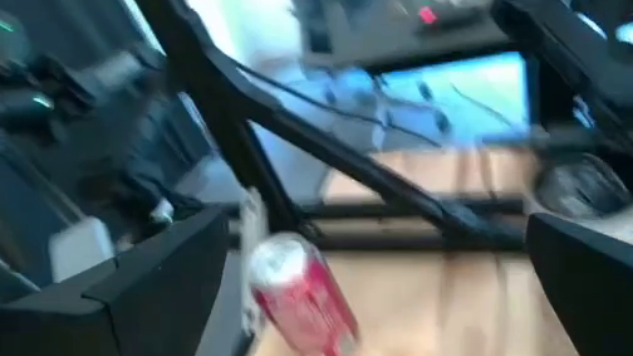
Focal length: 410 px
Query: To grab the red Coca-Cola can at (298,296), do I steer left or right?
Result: left
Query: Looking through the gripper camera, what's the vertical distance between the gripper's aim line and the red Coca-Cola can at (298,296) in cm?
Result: down: 16.0
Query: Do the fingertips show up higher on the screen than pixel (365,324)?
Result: yes
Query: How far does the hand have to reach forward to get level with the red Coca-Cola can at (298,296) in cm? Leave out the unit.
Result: 16.4
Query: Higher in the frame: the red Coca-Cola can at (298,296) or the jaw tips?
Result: the jaw tips
